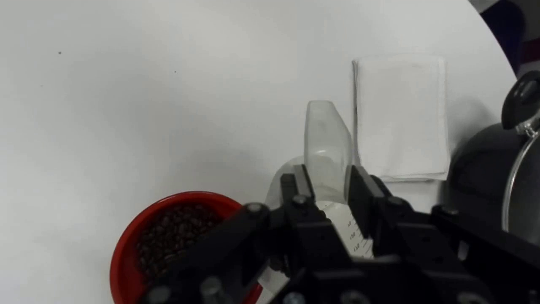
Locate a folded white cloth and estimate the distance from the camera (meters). x=403, y=118, 0.432 m
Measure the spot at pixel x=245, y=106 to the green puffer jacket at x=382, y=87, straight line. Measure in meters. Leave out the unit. no green puffer jacket in this image
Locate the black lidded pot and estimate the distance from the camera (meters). x=474, y=169, 0.429 m
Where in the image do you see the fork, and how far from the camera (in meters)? not in the image
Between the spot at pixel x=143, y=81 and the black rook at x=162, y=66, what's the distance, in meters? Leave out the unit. black rook not found
